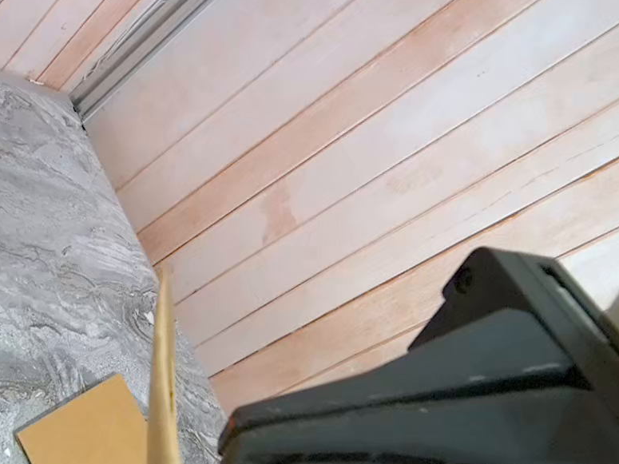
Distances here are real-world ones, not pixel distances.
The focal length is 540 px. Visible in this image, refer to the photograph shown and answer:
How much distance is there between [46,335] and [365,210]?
1.503ft

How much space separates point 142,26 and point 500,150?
0.48 meters

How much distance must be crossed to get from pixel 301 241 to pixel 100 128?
350 mm

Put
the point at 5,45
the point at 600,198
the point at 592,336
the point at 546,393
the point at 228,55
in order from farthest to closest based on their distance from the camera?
1. the point at 228,55
2. the point at 600,198
3. the point at 5,45
4. the point at 592,336
5. the point at 546,393

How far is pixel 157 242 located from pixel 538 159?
49.1cm

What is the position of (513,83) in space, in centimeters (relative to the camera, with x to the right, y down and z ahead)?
(21.6, -15.0, 74.6)

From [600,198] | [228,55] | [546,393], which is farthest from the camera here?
[228,55]

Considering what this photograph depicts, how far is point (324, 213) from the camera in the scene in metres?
0.78

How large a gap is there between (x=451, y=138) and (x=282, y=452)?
26.69 inches

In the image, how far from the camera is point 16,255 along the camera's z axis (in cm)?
46.3

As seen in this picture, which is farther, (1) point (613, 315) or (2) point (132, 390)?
(2) point (132, 390)

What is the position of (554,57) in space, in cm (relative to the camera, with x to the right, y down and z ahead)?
(25.2, -17.1, 73.9)

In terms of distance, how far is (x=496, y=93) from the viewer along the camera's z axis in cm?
74.8

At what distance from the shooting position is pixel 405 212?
767 millimetres

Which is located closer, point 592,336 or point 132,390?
point 592,336

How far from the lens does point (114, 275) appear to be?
61.4 centimetres

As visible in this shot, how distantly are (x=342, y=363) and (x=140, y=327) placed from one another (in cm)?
30.6

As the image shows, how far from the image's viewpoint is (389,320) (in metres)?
0.77

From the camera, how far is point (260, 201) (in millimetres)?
792

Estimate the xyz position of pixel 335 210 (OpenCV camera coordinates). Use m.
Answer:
(0.027, -0.023, 0.780)

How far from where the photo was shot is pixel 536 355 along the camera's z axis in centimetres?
14.5

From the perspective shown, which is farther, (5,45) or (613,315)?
(5,45)

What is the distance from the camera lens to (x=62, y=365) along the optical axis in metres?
0.45
